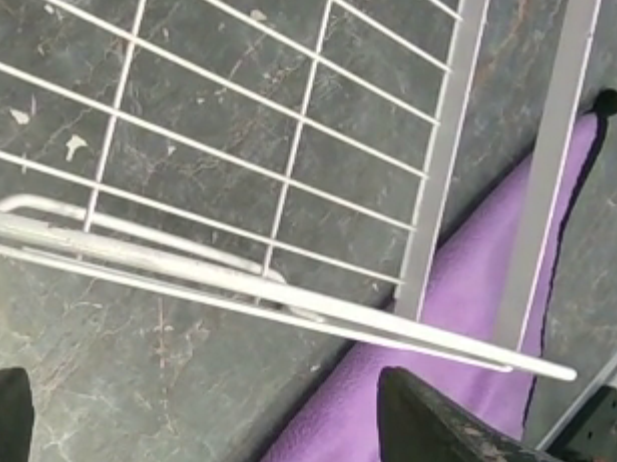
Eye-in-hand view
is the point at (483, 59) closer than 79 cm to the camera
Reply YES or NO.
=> YES.
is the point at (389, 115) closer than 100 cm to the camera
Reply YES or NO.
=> YES.
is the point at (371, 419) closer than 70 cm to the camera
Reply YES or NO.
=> YES.
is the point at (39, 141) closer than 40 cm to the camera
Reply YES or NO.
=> YES.
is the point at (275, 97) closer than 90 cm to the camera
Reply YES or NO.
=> YES.
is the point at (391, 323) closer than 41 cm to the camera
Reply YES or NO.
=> YES.
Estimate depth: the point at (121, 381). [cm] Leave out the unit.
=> 32.7
